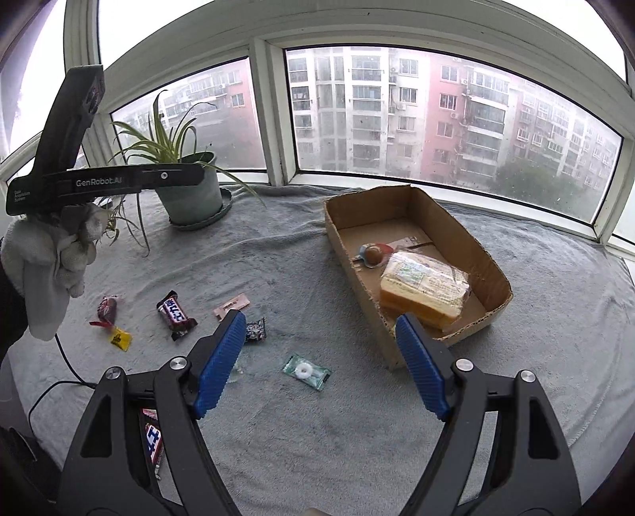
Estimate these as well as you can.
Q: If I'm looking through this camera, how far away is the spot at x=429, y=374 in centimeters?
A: 7.1 centimetres from the camera.
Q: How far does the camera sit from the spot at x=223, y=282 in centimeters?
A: Close to 33.4 centimetres.
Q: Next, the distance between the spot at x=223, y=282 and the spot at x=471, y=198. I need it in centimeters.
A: It comes to 49.1 centimetres.
